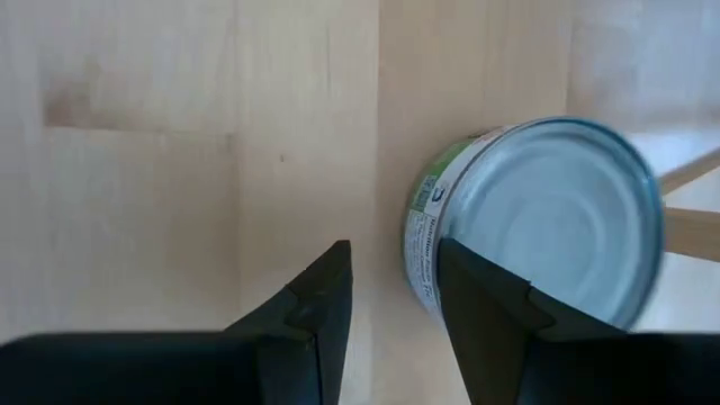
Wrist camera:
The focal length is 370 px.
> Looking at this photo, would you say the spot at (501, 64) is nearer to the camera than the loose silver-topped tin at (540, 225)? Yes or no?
no
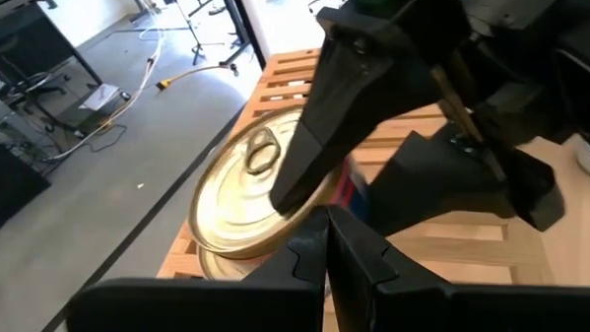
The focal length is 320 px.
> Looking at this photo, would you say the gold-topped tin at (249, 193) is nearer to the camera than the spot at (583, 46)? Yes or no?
no
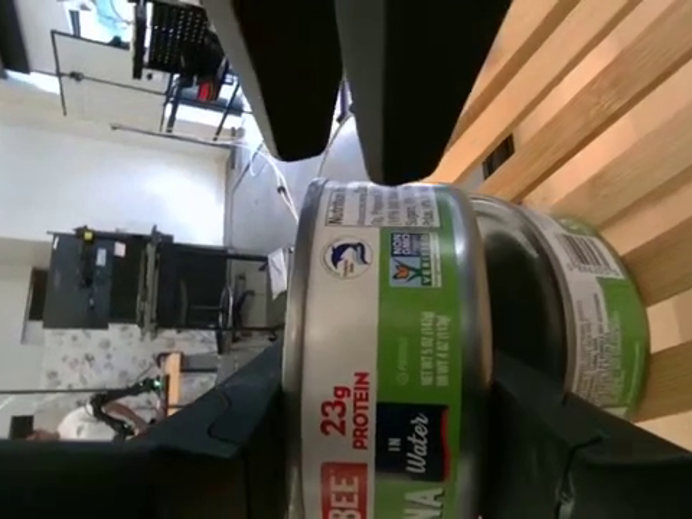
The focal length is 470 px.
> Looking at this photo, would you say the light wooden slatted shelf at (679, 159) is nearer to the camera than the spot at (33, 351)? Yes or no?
yes
